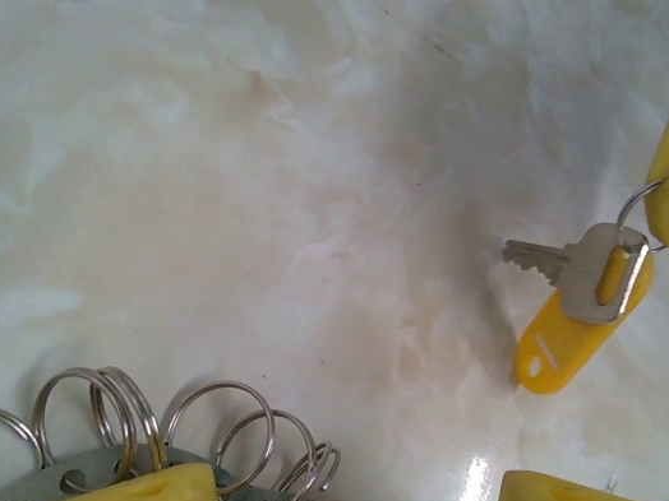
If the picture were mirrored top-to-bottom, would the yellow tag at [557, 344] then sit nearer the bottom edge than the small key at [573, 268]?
No.

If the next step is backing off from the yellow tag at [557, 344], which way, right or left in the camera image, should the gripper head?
Left.

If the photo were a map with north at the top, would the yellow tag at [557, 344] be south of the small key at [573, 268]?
Yes.

